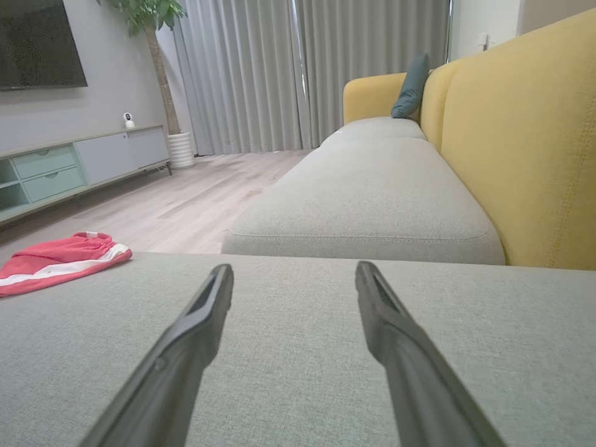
Measured from the camera, the spot at pixel 249,158 is 366 cm away.
Seen from the camera, the spot at pixel 41,63 lies at a depth of 215 cm.
Ranking the spot at pixel 472,134 and the spot at pixel 522,275 by depth, the farther comes out as the spot at pixel 472,134.
The distance between the lens and the spot at pixel 38,126 is 221 cm.
The camera's distance to the spot at pixel 472,248 comes out to 53 cm.
The camera depth at the spot at pixel 22,303 is 39 cm.
